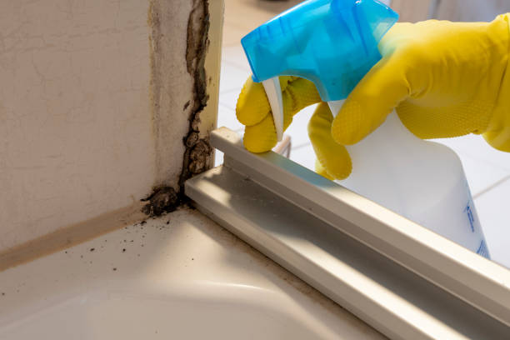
depth reading for the white plastic bottle located at <416, 181> (m):
0.489
spatial distance the white plastic bottle located at <416, 181> to point <24, 238> (m):
0.256
farther of point <24, 238> and point <449, 219>:
point <449, 219>
range point <449, 219> to point <457, 172> (m):
0.033
point <145, 257> camera range (m):
0.427
measured depth of point <457, 172> (m):
0.495
